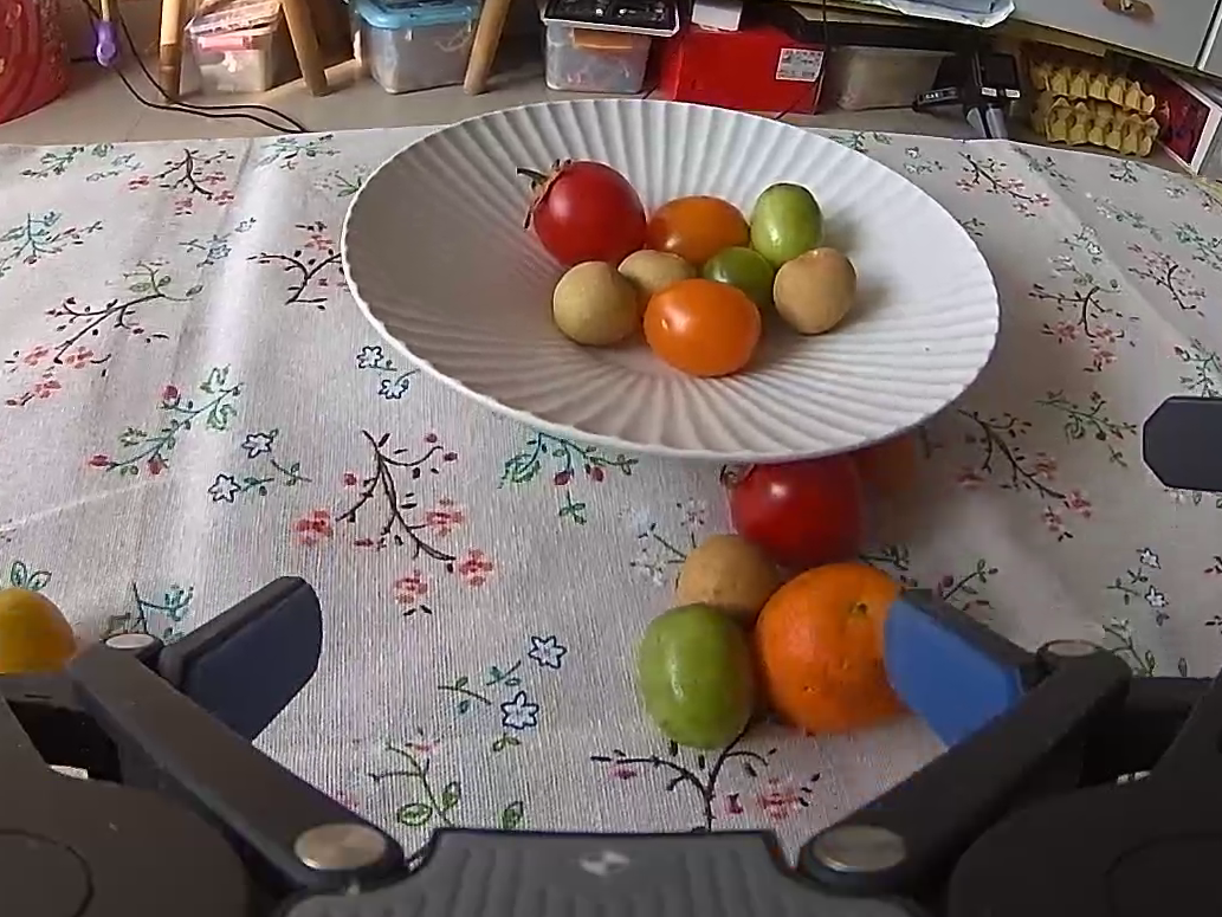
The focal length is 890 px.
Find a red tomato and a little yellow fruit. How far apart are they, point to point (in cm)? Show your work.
Red tomato: at (796, 509), depth ≈ 22.1 cm
Little yellow fruit: at (21, 630), depth ≈ 16.8 cm
Difference across the image ≈ 18.7 cm
Depth difference = 22.1 - 16.8 = 5.3 cm
Straight-line distance = sqrt(difference across the image^2 + depth difference^2) = sqrt(18.7^2 + 5.3^2) = 19.4 cm
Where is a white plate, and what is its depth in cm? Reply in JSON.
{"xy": [453, 314], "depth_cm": 25.9}
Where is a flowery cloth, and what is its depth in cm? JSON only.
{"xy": [157, 408], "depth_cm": 25.0}
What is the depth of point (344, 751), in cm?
18.3
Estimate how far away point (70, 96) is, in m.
1.087
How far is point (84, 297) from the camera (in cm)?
28.3
